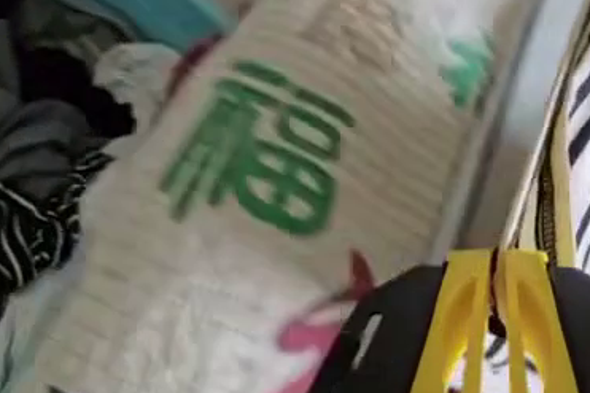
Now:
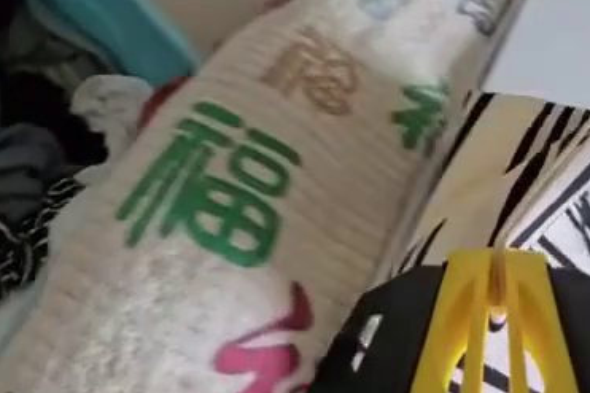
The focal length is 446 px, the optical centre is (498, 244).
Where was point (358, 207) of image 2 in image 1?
[413, 168]
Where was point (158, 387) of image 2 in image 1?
[218, 370]
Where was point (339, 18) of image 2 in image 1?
out of view
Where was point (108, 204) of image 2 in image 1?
[146, 176]
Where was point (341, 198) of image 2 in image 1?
[395, 158]
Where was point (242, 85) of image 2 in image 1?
[282, 42]
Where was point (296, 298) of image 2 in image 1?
[357, 268]
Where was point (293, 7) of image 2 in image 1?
out of view
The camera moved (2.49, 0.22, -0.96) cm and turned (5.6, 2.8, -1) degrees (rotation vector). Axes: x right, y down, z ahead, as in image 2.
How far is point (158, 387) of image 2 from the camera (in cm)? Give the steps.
Same point in image 1: (218, 370)
Lens distortion: too large to triangulate
Estimated depth ≈ 15.7 cm
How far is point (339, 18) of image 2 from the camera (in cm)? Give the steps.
Same point in image 1: out of view, so can't triangulate
Estimated depth ≈ 31.0 cm
